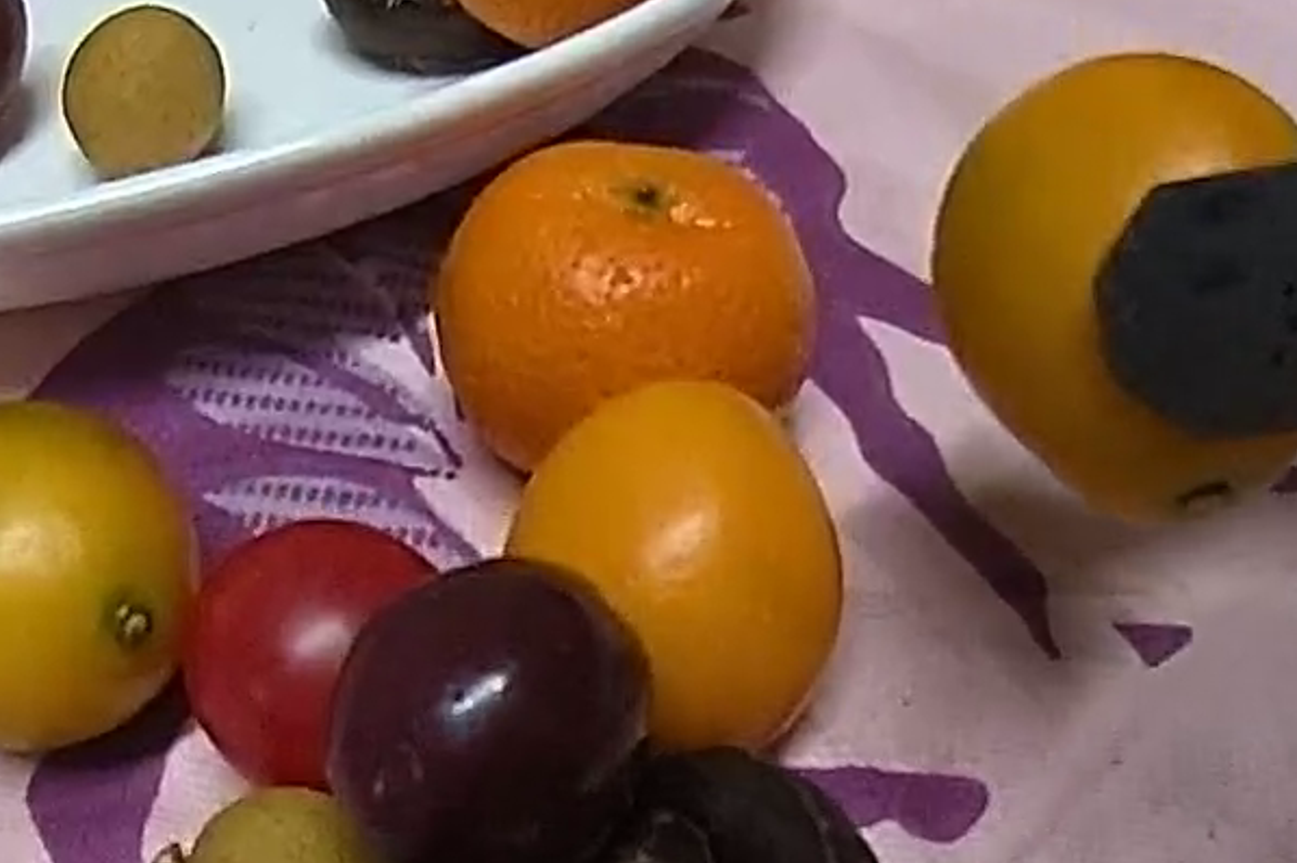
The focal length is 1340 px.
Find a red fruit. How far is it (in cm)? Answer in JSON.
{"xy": [289, 645], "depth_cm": 11.8}
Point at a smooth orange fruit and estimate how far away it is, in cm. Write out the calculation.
Location: (679, 558)
Opposite edges: (584, 413), (815, 697)
Span in the image = sqrt((815 - 584)^2 + (697 - 413)^2) = 366 px
Real span ≈ 3.5 cm
Distance = focal length * real span / span in the image = 1340 * 3.5 / 366 = 12.8 cm
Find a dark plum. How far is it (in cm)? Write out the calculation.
Location: (484, 731)
Opposite edges: (340, 677), (634, 781)
Span in the image = sqrt((634 - 340)^2 + (781 - 677)^2) = 312 px
Real span ≈ 2.4 cm
Distance = focal length * real span / span in the image = 1340 * 2.4 / 312 = 10.3 cm
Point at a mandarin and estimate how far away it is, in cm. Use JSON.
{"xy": [625, 298], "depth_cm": 14.1}
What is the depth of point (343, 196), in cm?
15.8
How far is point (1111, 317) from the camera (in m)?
0.090
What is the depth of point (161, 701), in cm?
14.2
